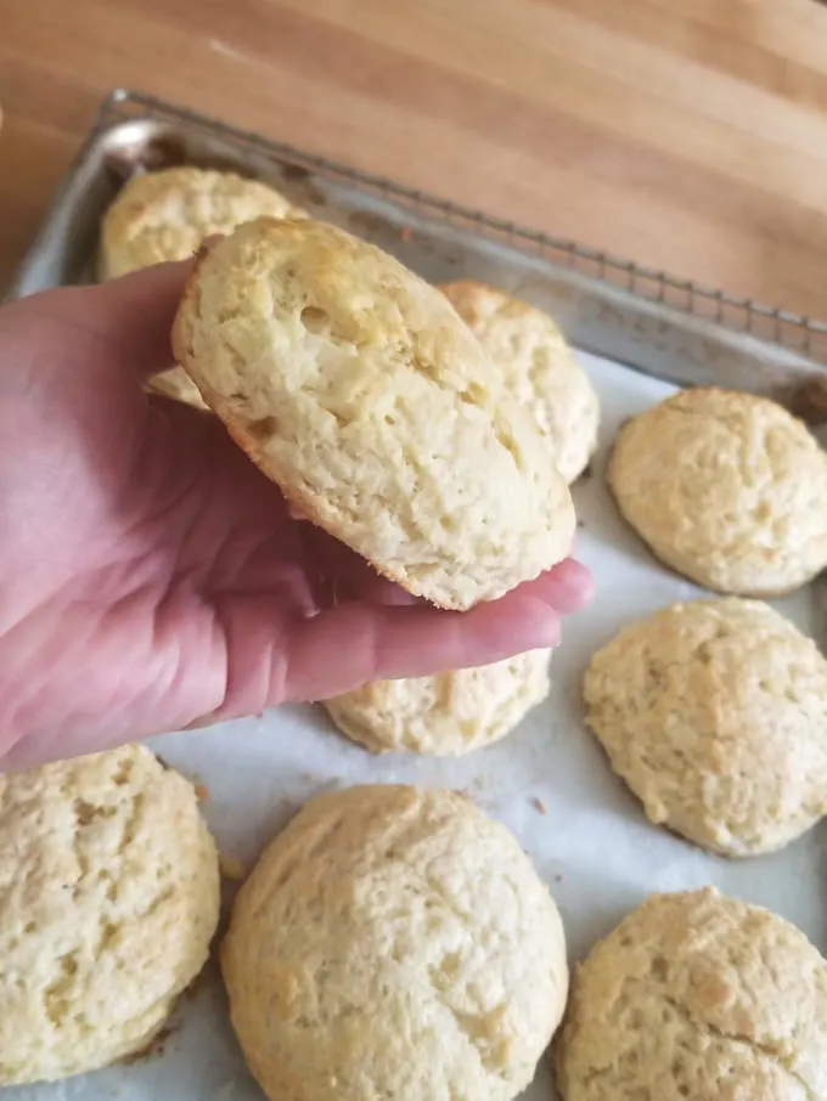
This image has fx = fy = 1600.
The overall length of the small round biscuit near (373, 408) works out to 7.2 centimeters.
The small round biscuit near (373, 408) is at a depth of 24.4 centimeters.
